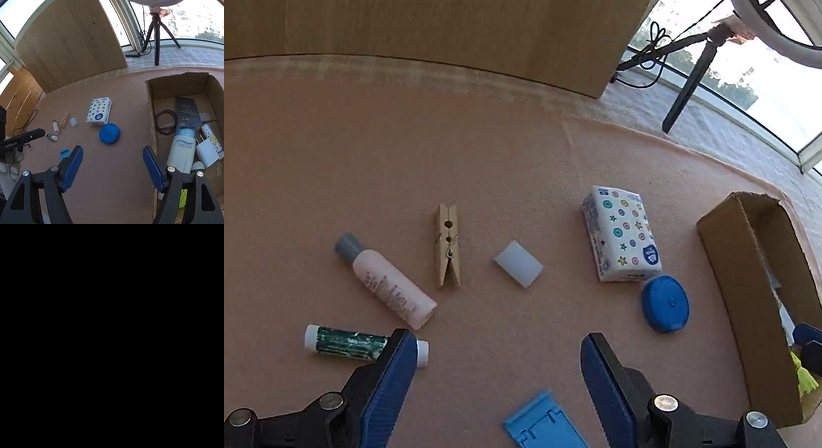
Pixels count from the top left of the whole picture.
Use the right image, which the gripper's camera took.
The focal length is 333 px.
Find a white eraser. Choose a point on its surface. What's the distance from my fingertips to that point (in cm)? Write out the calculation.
Where the fingertips would meet: at (498, 334), depth ≈ 13.1 cm
White eraser: at (520, 263), depth ≈ 22.2 cm
Ahead = object depth − fingertip depth = 22.2 − 13.1 = 9.1 cm
Right of the fingertips ≈ 1.4 cm
Down from the fingertips ≈ -2.4 cm
Distance = √(ahead² + right² + down²) = √(9.1² + 1.4² + (-2.4)²) = 9.5 cm
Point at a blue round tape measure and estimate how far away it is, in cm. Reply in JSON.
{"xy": [665, 304], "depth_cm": 24.7}
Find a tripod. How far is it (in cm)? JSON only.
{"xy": [696, 74], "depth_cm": 36.4}
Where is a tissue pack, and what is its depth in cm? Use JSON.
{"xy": [622, 233], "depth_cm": 24.3}
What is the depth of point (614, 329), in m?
0.236
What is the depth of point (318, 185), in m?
0.210
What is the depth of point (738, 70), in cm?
50.4
